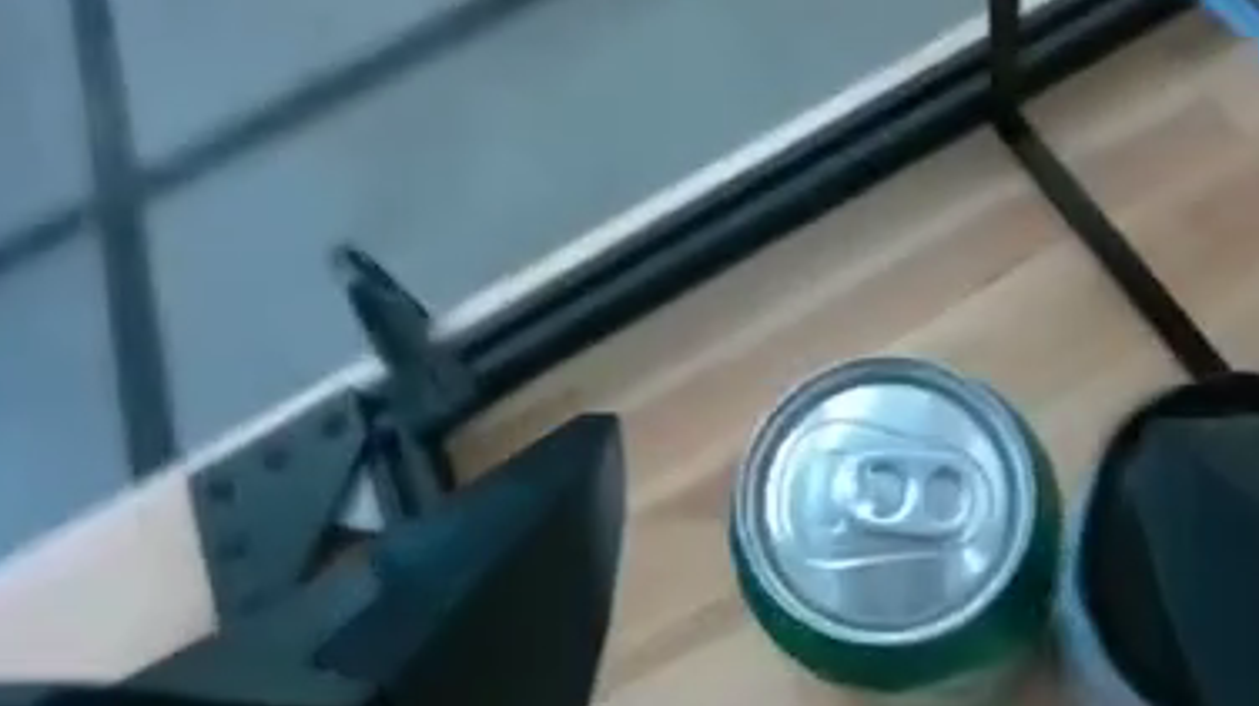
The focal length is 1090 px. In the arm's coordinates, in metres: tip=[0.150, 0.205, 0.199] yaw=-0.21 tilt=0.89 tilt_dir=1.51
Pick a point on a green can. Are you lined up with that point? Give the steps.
Green can: pixel (895, 516)
Spot straight below the gripper: (946, 658)
Gap right in the picture ≈ -0.007 m
Gap up in the picture ≈ 0.024 m
Picture right, in the arm's axes = (cos(yaw), sin(yaw)) = (cos(-0.21), sin(-0.21)) = (0.978, -0.208)
Picture up, in the arm's axes = (-sin(yaw), cos(yaw)) = (0.208, 0.978)
Move = gap right × picture right + gap up × picture up = -0.007 × (0.978, -0.208) + 0.024 × (0.208, 0.978) = (-0.002, 0.025) m
Target = tip + move = (0.150, 0.205) + (-0.002, 0.025) = (0.148, 0.230) m
Length of the move = √((-0.002)² + 0.025²) = 0.025 m
Lined up (within 0.02 m)? 0.025 ≥ 0.02, so no
